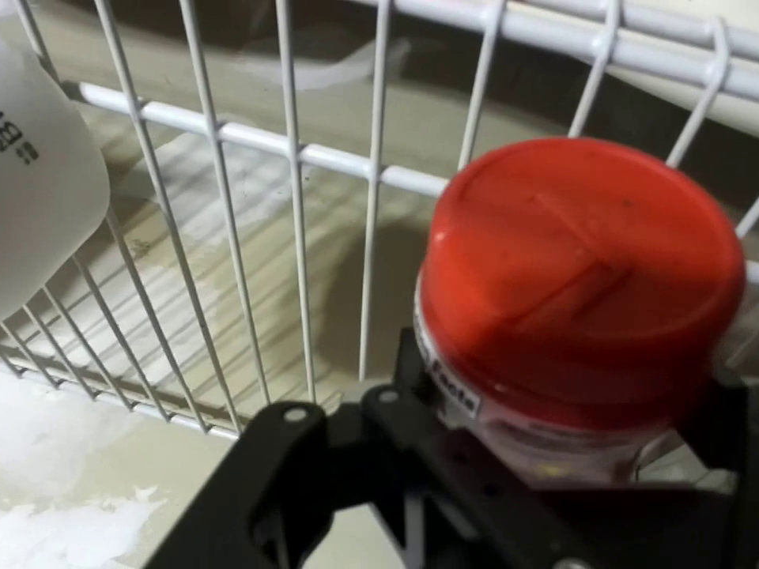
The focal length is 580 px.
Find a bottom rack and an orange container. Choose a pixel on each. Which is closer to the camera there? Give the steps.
Bottom rack: at (337, 161), depth ≈ 17.0 cm
Orange container: at (582, 261), depth ≈ 11.4 cm
Depths: 11.4 < 17.0
Closer to the camera: orange container
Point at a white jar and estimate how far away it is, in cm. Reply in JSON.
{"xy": [5, 175], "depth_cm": 15.4}
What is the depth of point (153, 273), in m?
0.48
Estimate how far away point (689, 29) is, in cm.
13.7
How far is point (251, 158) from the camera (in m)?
0.58
